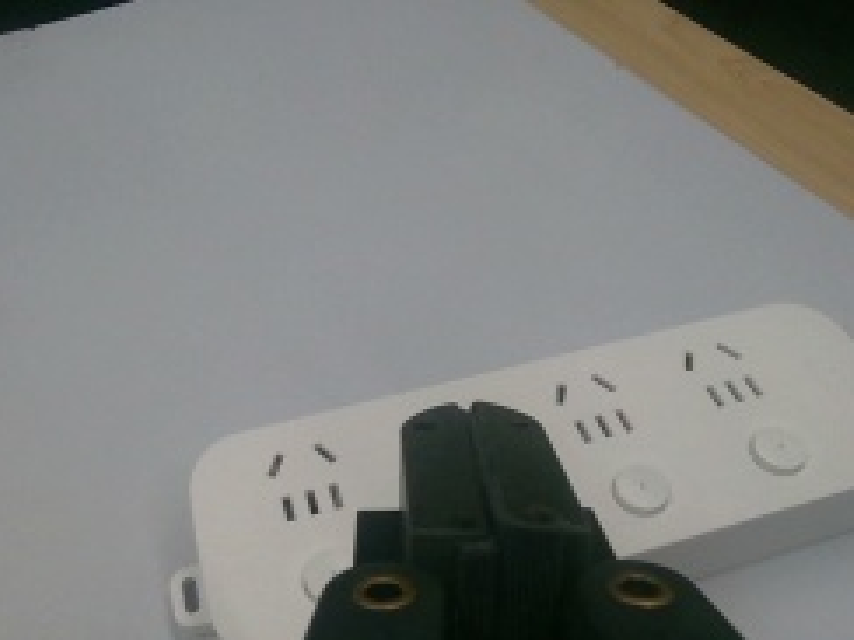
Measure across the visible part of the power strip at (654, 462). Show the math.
Actual span ≈ 6.9 cm
Endpoints: (626, 342), (679, 567)
Span in pixels = √((679 - 626)² + (567 - 342)²) = 231 px
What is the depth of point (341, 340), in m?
0.278
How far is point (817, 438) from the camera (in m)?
0.211
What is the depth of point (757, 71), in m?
0.413
